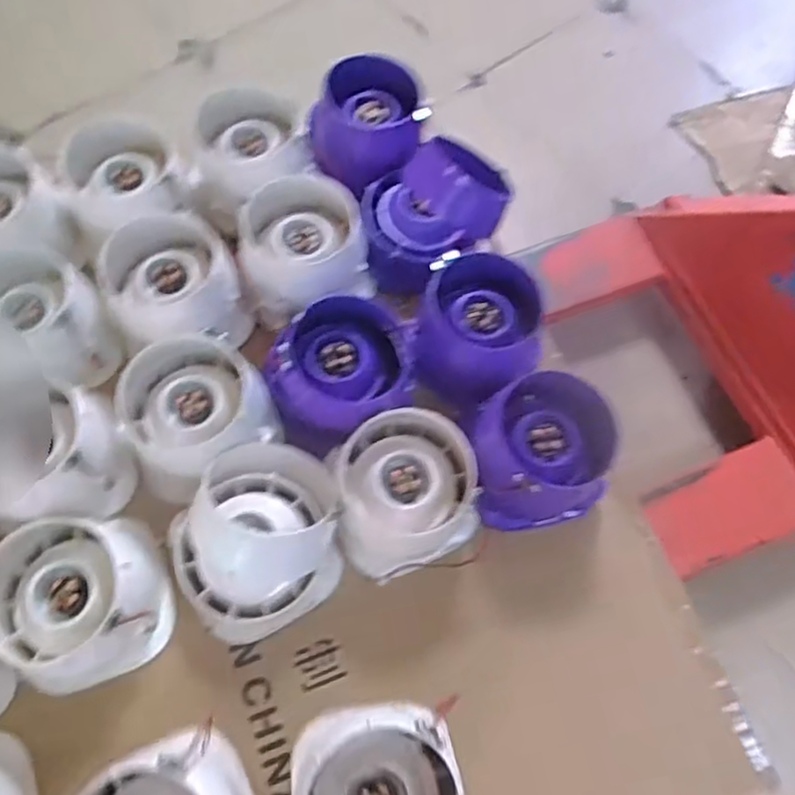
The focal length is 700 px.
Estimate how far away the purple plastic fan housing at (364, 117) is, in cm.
79.2
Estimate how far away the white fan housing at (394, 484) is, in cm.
64.9
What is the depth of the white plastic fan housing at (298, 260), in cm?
74.2
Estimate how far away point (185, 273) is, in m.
0.68
